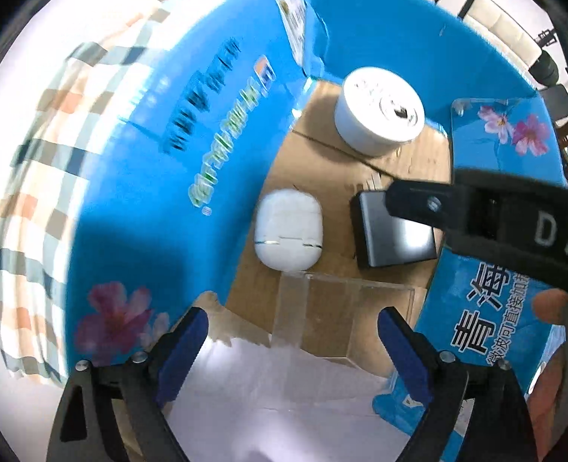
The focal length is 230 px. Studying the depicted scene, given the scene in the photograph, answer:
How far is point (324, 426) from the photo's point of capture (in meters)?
0.107

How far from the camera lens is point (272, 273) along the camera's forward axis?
0.158 meters

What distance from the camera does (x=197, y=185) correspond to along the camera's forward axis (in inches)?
4.29

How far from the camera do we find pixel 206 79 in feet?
0.283

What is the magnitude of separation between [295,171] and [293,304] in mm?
95

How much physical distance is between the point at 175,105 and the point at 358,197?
0.119 m

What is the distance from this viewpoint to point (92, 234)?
0.063 metres

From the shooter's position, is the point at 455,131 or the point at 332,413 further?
the point at 455,131

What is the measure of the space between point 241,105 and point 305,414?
0.631ft

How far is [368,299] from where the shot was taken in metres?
0.158

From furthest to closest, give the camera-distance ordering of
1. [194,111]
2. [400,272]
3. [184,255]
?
1. [400,272]
2. [184,255]
3. [194,111]

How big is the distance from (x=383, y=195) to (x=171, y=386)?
154mm

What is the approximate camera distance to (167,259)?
10.3 cm

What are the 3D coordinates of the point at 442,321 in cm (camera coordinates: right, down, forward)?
(12.3, 6.9, 13.8)

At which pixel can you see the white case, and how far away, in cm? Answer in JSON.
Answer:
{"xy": [288, 234], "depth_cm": 14.0}

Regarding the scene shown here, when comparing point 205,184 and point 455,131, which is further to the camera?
point 455,131

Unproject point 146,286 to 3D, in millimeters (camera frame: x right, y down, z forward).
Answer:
(-65, 25, 93)

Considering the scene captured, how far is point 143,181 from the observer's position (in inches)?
3.10
